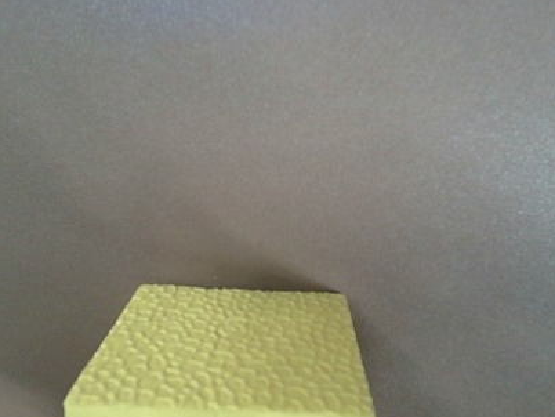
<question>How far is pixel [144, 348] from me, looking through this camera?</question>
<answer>About 4.7in</answer>
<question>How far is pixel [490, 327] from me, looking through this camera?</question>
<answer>About 6.0in</answer>
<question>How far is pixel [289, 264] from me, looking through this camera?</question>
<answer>About 6.0in</answer>
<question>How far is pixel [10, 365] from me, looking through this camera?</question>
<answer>About 6.6in</answer>
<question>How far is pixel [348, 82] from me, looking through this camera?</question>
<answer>About 5.5in</answer>
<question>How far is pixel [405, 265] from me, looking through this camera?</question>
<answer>About 5.9in</answer>
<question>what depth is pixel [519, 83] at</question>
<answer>About 5.4in</answer>
